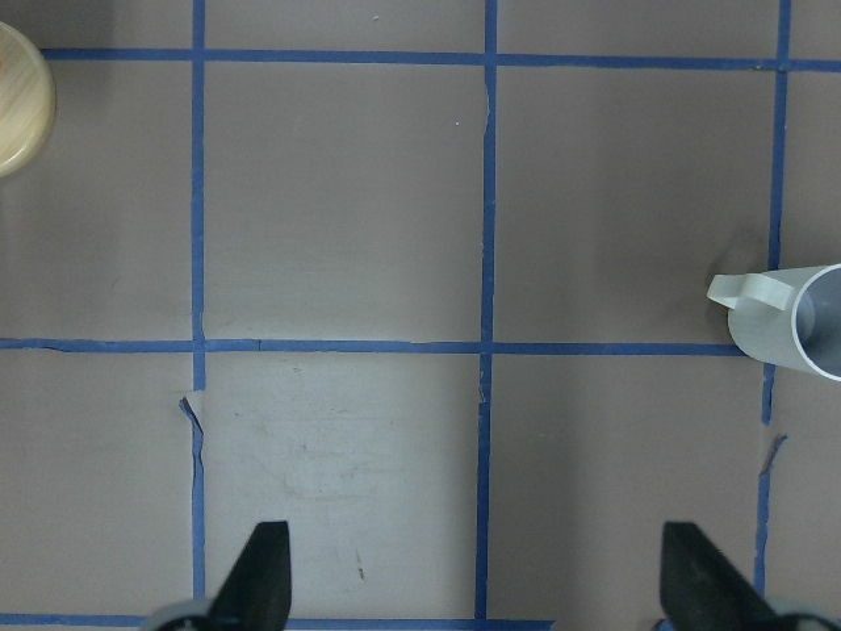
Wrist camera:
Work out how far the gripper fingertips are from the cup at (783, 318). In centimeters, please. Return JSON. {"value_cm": 35.9}
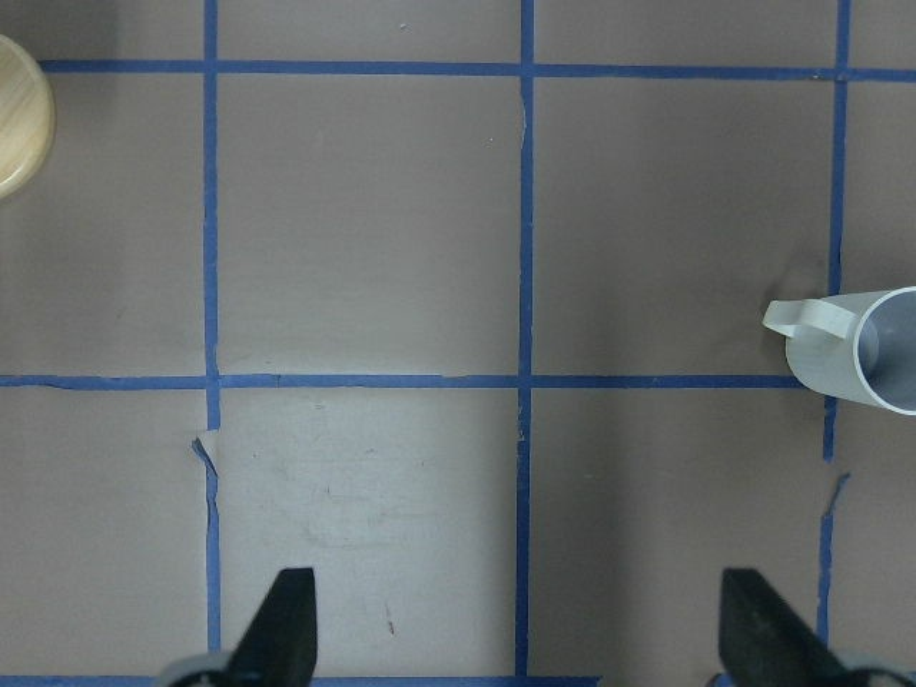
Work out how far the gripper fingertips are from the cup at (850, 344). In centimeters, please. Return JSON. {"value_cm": 35.7}
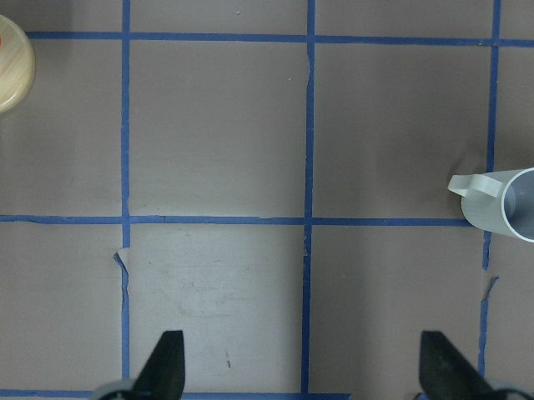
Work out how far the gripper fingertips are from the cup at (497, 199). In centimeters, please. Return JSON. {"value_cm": 35.8}
